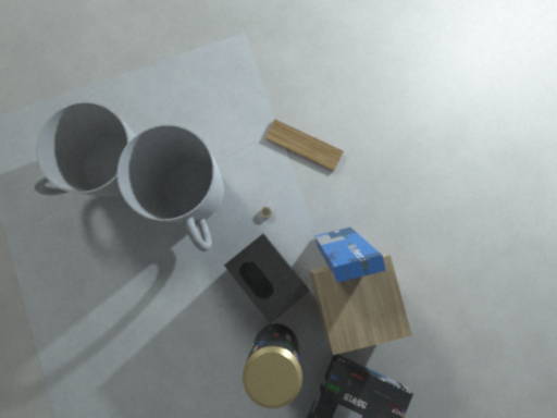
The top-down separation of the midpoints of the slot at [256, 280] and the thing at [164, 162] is 135 mm.
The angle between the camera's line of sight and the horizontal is 84°.
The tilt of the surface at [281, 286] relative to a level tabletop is 0°.
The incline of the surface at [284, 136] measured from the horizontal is 0°.
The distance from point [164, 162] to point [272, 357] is 257 mm.
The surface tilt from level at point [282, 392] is 0°.
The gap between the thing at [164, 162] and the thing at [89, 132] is 8 mm.
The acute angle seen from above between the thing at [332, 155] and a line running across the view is 26°.
